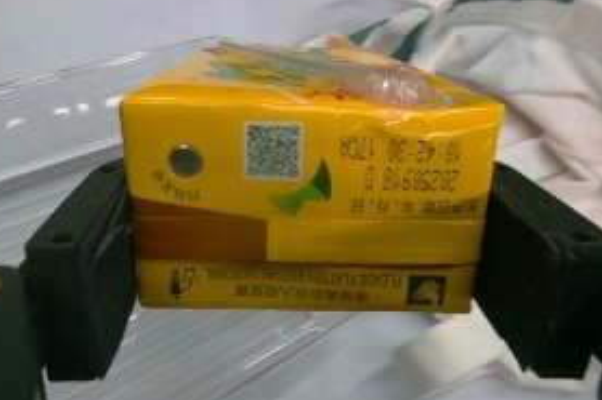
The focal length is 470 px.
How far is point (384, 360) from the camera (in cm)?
27.1
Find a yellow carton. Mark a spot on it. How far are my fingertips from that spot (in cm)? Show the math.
Where the fingertips would meet: pixel (293, 187), depth: about 11.4 cm
Yellow carton: pixel (308, 189), depth: about 8.0 cm
Ahead = object depth - fingertip depth = 8.0 - 11.4 = -3.4 cm
Right of the fingertips: about 0.0 cm
Down from the fingertips: about -0.2 cm
Total distance = sqrt(ahead^2 + right^2 + down^2) = sqrt((-3.4)^2 + 0.0^2 + (-0.2)^2) = 3.4 cm
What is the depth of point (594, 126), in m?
0.373
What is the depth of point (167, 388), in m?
0.236
